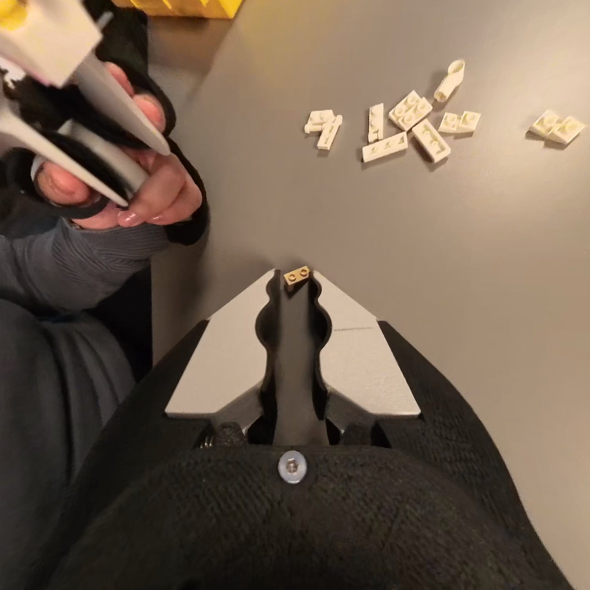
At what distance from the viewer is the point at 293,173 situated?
6.92 inches

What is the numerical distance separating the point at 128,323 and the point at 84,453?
0.505 ft

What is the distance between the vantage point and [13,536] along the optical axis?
0.189 metres

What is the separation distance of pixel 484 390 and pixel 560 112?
5.10 inches

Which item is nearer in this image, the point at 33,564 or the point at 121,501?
the point at 121,501

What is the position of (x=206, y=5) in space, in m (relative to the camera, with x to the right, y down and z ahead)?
(-0.081, -0.263, 0.225)

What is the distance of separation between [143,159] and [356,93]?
14.5 centimetres

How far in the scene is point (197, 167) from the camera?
228 millimetres

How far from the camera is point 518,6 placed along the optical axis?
12.5cm

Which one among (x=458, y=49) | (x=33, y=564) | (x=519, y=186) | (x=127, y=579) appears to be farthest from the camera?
(x=33, y=564)

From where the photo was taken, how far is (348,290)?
0.145 meters

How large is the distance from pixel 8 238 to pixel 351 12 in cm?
41.4

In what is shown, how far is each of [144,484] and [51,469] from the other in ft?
0.905

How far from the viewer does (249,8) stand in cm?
22.6

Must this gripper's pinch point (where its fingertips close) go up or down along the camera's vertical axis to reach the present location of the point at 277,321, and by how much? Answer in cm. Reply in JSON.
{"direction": "down", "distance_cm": 3.1}

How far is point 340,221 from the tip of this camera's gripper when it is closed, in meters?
0.043

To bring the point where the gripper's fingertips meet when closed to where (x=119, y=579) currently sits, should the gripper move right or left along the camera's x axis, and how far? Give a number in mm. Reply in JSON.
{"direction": "left", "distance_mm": 26}

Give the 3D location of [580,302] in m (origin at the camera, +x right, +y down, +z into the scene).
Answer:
(0.115, 0.003, 0.099)

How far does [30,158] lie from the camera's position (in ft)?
0.400

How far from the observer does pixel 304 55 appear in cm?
18.7

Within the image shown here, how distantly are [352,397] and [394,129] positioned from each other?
0.155m

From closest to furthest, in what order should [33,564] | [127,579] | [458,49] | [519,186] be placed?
[127,579]
[519,186]
[458,49]
[33,564]

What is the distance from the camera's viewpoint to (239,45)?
0.224 meters

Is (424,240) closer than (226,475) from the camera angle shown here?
No

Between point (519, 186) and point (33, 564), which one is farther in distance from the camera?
point (33, 564)

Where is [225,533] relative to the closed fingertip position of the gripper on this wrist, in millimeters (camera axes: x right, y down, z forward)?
(-11, 54, -111)

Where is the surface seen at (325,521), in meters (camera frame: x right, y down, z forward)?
(0.005, 0.039, 0.043)
